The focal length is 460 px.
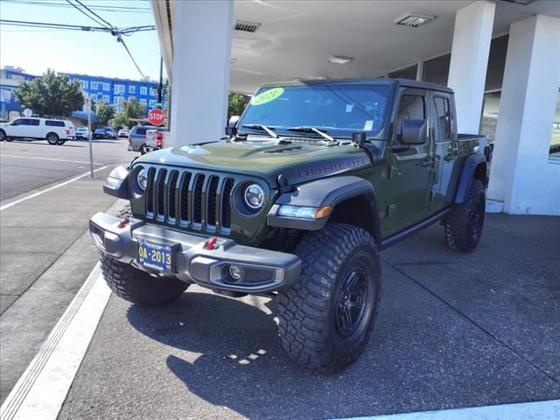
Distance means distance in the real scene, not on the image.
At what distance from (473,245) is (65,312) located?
4.87 m

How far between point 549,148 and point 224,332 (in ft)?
27.0

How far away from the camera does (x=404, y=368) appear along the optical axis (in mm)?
3066

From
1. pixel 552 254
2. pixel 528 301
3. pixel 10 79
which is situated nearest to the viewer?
pixel 528 301

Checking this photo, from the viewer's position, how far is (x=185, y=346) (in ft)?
11.0

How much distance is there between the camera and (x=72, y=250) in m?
5.97

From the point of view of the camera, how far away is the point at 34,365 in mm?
3080

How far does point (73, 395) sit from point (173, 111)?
17.3ft

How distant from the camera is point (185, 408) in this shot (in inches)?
103

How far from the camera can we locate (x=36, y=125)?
34.0m

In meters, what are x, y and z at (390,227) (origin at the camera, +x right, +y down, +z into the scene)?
(0.94, 0.14, 3.88)

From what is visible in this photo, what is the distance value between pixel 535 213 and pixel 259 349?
7.94 meters

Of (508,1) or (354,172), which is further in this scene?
(508,1)

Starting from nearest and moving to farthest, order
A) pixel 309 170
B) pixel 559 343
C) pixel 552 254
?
pixel 309 170 → pixel 559 343 → pixel 552 254

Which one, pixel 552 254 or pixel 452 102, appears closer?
pixel 452 102

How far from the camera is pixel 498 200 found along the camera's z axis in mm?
9266

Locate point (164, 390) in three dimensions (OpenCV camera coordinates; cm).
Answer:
(-70, 109, 278)

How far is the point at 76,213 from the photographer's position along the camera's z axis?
27.5 ft

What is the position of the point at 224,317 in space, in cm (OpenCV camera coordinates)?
(-46, 90, 384)

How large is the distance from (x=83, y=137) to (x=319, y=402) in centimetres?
4976

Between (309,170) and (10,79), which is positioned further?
(10,79)

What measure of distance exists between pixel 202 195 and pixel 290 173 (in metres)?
0.56

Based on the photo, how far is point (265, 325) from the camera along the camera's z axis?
3.72m
